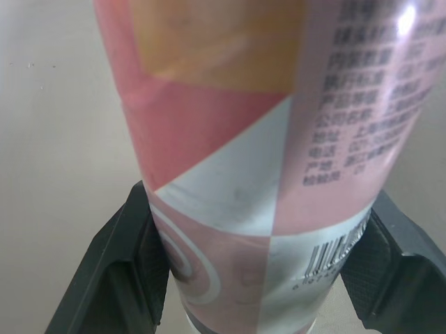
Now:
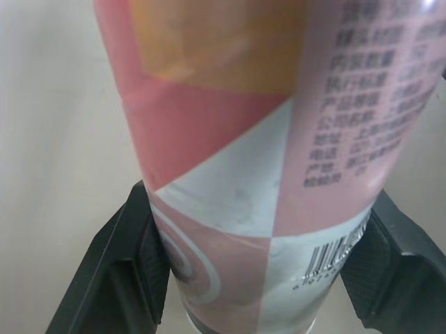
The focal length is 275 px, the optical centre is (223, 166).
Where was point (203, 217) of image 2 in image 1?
moved
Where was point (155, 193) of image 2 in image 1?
on the gripper
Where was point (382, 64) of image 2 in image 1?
moved
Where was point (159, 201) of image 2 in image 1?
on the gripper
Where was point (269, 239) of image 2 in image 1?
moved
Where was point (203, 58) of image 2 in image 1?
moved
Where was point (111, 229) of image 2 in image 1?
on the gripper
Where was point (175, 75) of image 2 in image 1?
moved
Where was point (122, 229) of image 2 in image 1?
on the gripper
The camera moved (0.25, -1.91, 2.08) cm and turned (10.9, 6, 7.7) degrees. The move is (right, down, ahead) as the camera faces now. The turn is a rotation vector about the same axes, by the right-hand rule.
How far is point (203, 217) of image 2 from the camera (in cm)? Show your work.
Match in image 1: it moved, so can't triangulate
Estimated depth ≈ 5.2 cm
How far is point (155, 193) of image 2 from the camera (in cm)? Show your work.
Match in image 1: it moves with the camera, so can't triangulate
Estimated depth ≈ 5.6 cm
